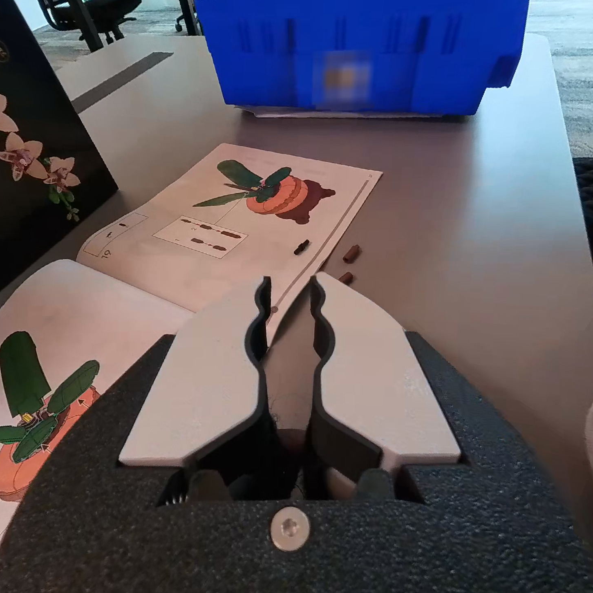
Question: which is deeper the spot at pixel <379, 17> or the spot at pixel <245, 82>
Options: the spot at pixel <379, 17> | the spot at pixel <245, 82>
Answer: the spot at pixel <245, 82>

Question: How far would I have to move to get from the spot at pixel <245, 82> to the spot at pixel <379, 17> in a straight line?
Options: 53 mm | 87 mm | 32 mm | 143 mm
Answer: 143 mm

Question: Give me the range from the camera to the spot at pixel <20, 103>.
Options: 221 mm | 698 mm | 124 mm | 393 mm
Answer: 221 mm

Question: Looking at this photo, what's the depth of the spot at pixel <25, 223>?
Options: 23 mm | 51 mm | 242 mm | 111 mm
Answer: 242 mm

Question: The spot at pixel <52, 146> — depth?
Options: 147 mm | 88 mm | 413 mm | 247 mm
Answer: 247 mm

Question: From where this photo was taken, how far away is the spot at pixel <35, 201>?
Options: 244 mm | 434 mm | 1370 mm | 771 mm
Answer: 244 mm

